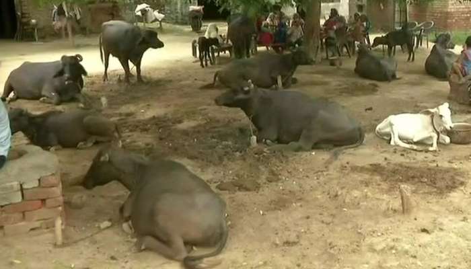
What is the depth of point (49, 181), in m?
5.406
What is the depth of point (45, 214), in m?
5.492
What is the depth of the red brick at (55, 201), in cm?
548.4
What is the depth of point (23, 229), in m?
5.469
